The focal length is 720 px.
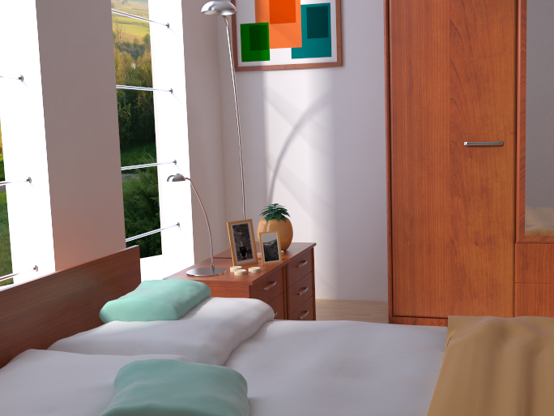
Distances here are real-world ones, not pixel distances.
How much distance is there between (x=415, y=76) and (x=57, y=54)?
63.9 inches

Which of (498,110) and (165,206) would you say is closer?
(498,110)

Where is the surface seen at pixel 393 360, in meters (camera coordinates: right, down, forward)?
(0.34, 0.45, 2.10)

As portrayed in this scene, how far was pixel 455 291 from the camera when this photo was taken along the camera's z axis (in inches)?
137

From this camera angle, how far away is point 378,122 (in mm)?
3971

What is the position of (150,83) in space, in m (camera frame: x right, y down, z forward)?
(-1.03, -1.01, 5.93)

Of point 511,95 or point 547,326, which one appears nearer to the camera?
point 547,326

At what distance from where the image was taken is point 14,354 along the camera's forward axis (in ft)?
7.15

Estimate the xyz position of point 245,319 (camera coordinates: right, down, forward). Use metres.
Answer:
(-0.11, 0.37, 2.42)

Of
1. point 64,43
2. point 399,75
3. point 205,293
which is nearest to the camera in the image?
point 205,293

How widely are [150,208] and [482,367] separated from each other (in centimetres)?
441

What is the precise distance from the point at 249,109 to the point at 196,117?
0.39 m

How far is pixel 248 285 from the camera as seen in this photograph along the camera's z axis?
275 cm

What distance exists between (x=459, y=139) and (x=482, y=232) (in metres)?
0.46

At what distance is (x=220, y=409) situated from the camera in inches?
60.3

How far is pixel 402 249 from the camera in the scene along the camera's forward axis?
3.55 m

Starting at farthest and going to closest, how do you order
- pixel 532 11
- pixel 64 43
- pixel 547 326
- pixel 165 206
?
pixel 165 206 → pixel 532 11 → pixel 64 43 → pixel 547 326

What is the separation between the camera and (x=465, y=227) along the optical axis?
11.3 feet

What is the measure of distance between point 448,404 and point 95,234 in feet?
5.93

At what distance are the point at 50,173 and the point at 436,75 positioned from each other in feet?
5.91

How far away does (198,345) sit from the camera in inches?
82.2

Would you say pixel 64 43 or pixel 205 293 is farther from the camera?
pixel 64 43

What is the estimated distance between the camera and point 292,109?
162 inches
